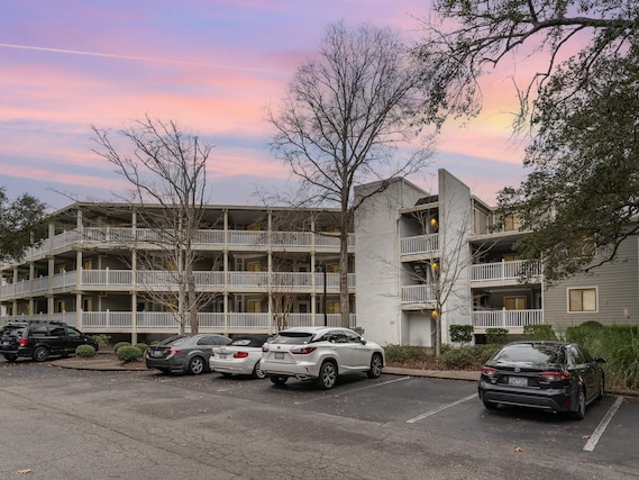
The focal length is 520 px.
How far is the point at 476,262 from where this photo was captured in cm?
2992

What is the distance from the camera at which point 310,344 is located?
13.3 metres

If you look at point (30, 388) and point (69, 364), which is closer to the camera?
point (30, 388)

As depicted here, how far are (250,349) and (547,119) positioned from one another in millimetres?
10144

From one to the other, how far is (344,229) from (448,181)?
698 centimetres

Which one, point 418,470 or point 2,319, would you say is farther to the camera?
point 2,319

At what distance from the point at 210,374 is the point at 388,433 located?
31.5ft

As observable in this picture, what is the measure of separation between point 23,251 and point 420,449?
3465 cm

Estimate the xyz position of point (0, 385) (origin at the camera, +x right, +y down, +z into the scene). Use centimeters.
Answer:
(-907, 412, 1472)

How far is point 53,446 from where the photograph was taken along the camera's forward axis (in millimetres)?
7575

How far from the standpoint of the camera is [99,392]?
13.2 m

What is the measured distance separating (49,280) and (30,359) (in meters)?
12.9

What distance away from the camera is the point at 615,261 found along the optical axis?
2242 cm

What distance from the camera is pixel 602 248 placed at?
1566 centimetres

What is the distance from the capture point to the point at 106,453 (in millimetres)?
7242

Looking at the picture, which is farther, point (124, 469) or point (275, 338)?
point (275, 338)

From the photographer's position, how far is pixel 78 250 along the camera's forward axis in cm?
3137

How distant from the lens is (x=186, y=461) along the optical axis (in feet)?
22.7

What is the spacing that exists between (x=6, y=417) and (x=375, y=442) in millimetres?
7046

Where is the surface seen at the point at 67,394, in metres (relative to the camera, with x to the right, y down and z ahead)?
(-6.30, 3.85, 12.98)

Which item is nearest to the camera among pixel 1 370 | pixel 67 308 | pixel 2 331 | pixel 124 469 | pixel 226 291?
pixel 124 469

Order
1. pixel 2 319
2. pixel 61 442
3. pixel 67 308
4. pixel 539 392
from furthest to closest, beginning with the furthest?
1. pixel 2 319
2. pixel 67 308
3. pixel 539 392
4. pixel 61 442

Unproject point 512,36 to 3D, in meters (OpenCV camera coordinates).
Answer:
(3.94, -4.15, 10.69)
